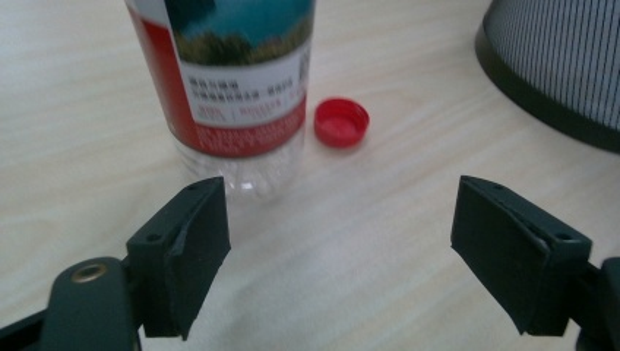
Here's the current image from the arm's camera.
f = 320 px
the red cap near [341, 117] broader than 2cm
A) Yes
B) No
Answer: A)
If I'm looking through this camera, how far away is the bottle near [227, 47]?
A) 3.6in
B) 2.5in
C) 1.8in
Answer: A)
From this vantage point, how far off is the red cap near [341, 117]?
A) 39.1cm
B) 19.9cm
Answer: B)
